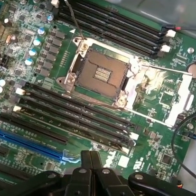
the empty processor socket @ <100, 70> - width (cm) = 6.0
